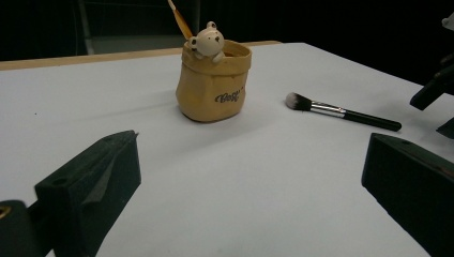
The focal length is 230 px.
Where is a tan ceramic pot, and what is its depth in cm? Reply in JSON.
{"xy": [212, 84], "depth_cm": 24.2}
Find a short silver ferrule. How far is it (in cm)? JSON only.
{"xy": [319, 107], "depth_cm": 31.8}
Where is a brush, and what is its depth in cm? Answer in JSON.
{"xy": [298, 103], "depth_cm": 31.8}
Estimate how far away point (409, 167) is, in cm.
6.8
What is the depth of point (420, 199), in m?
0.065
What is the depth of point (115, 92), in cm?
30.3
